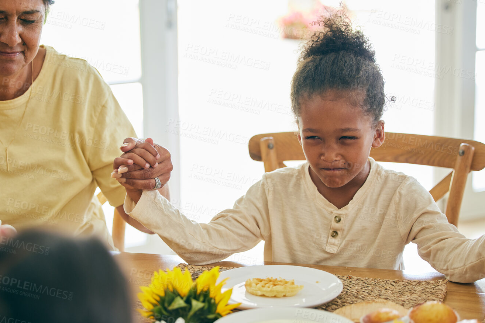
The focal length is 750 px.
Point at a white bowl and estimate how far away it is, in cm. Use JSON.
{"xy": [285, 313], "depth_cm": 105.5}
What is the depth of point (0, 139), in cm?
167.2
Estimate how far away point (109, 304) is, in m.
0.71
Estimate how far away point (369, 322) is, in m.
1.03
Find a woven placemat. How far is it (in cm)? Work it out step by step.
Location: (370, 290)
Endpoints: (178, 265), (444, 295)
Apparent size = sqrt((444 - 178)^2 + (295 - 265)^2) = 268 px
Physical size: about 43.4 cm
Depth = focal length * physical size / apparent size = 750 * 43.4 / 268 = 121.5 cm
